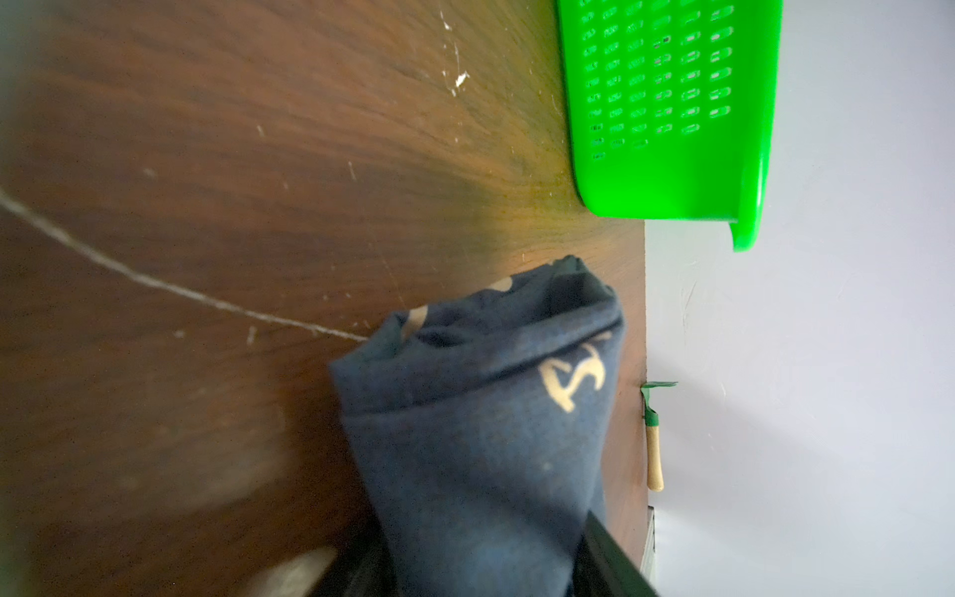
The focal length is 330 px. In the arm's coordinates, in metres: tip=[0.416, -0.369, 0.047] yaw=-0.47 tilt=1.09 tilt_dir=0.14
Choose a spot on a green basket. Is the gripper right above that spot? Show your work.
Green basket: at (671, 65)
Where the gripper would land: (424, 483)
Offset right in the image ≈ 0.113 m
Offset up in the image ≈ 0.175 m
Image right, in the arm's axes = (cos(yaw), sin(yaw)) = (cos(-0.47), sin(-0.47)) = (0.892, -0.453)
Image up, in the arm's axes = (-sin(yaw), cos(yaw)) = (0.453, 0.892)
Move = offset right * image right + offset up * image up = 0.113 * (0.892, -0.453) + 0.175 * (0.453, 0.892) = (0.180, 0.105) m
Target = tip + move = (0.416, -0.369) + (0.180, 0.105) = (0.596, -0.264) m
Distance to move = sqrt(0.180^2 + 0.105^2) = 0.208 m
Lined up (within 0.02 m)? 0.208 >= 0.02, so no
